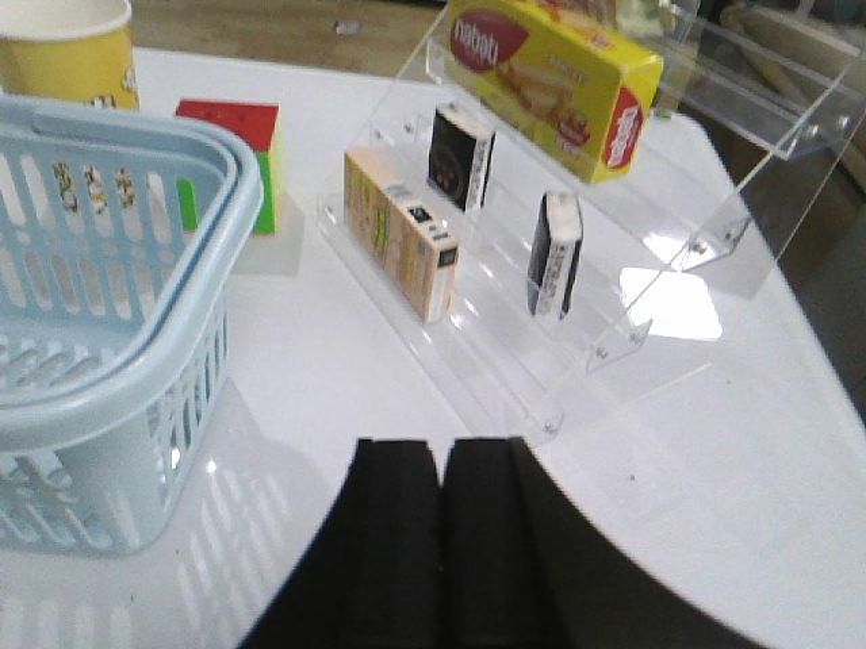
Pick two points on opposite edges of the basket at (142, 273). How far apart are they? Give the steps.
Actual size ≈ 25.2 cm
Edge pixels: (130, 112), (130, 550)
Size in the image = 550 − 112 = 438 px
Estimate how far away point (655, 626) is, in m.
0.068
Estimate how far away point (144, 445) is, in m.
0.319
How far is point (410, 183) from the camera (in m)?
0.571
